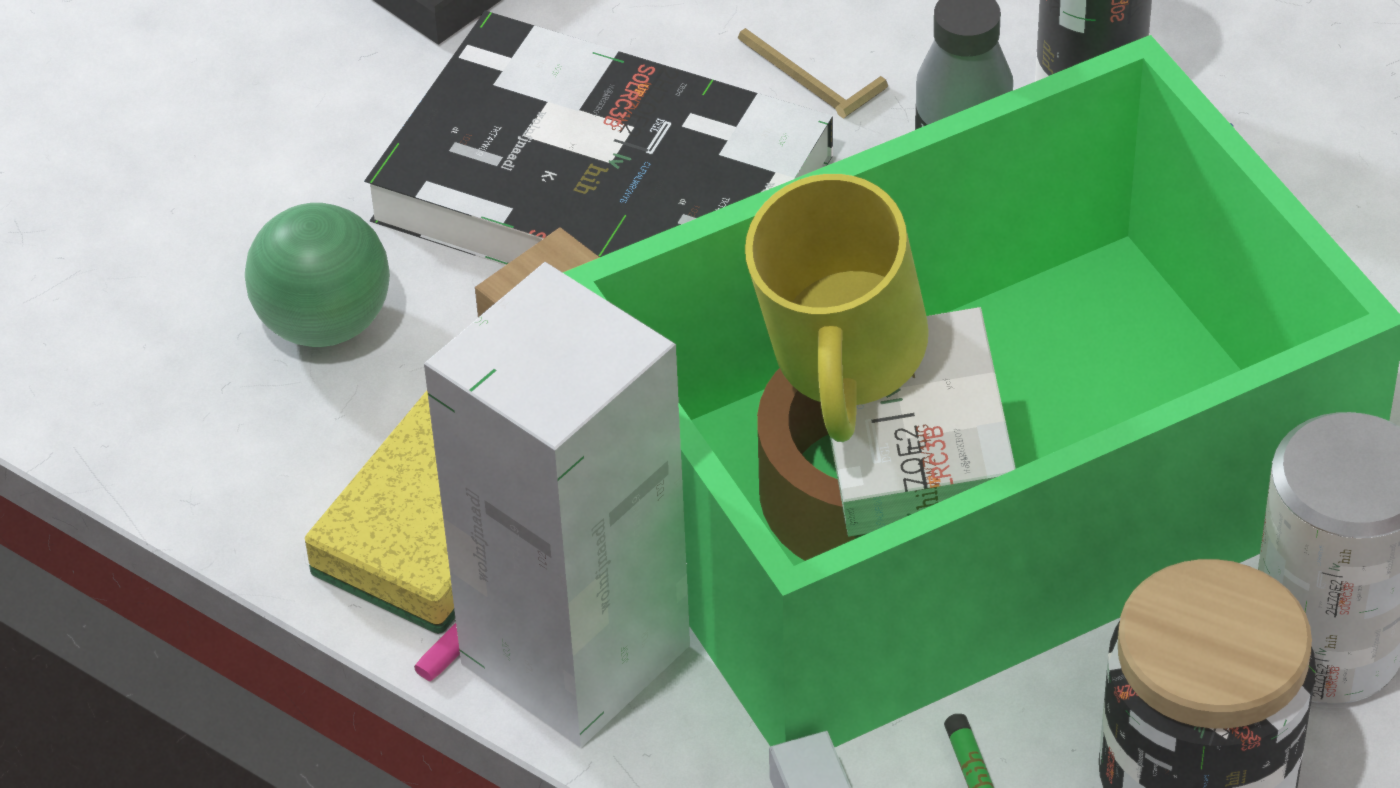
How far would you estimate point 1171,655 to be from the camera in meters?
1.50

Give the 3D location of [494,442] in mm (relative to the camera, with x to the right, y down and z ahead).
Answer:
(-81, 19, 1486)

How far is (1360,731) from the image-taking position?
5.250 ft

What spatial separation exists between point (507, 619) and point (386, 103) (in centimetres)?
38.0

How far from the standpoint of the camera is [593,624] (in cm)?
155.6

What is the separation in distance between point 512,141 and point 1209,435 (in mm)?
403

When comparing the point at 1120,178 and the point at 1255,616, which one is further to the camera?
the point at 1120,178

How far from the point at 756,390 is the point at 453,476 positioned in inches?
9.36

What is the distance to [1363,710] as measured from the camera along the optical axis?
160.7 cm

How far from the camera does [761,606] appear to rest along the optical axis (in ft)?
5.04

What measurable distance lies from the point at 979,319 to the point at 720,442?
0.14 metres

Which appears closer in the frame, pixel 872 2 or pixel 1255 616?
pixel 1255 616

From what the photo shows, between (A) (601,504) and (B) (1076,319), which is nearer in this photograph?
(A) (601,504)

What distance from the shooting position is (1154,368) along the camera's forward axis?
5.684 ft

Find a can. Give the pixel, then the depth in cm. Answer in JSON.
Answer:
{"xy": [1340, 546], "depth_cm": 152.5}

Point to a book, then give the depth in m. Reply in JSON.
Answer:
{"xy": [579, 146], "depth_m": 1.800}

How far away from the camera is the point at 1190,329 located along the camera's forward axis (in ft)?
5.73

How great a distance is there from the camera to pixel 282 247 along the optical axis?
1.72m

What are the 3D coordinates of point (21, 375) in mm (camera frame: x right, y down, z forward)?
(-315, -9, 1753)
